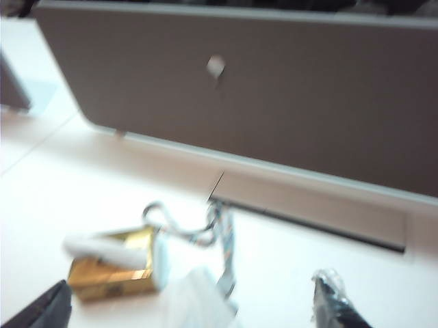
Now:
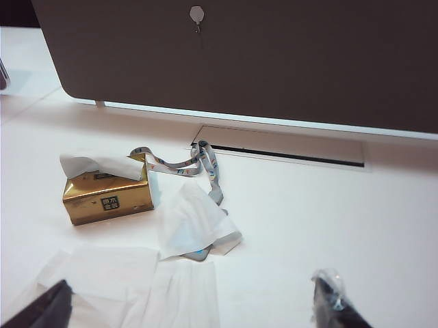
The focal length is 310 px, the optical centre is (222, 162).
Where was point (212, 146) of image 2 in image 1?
[230, 204]
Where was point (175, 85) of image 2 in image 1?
[196, 127]
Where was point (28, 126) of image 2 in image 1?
[49, 160]
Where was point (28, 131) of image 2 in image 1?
[48, 168]
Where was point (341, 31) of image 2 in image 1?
[392, 97]
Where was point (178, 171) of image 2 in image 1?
[190, 240]
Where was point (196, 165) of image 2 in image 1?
[211, 233]
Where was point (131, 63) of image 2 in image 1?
[149, 102]
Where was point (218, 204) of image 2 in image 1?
[228, 296]
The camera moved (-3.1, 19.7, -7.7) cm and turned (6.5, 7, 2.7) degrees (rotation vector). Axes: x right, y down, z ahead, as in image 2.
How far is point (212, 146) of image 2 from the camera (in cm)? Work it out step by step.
In image 1: (230, 204)
Lens distortion: small
Without the rotation = (230, 204) rotated by (-6.5, -7, -2.7) degrees = (195, 241)
Shift in y = 241 - 146 = 95 px
Pixels from centre = 241 - 162 = 79 px
Depth = (focal length * move down - pixels from centre * move ahead) / shift = (310 * 19.7 - 79 * (-7.7)) / 95 = (6107 - (-608.3)) / 95 = 6715.3 / 95 = 70.7 cm
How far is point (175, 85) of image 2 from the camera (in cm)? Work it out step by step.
In image 1: (196, 127)
Lens distortion: small
Without the rotation = (196, 127) rotated by (-6.5, -7, -2.7) degrees = (157, 164)
Shift in y = 164 - 85 = 79 px
Pixels from centre = 164 - 162 = 2 px
Depth = (focal length * move down - pixels from centre * move ahead) / shift = (310 * 19.7 - 2 * (-7.7)) / 79 = (6107 - (-15.4)) / 79 = 6122.4 / 79 = 77.5 cm
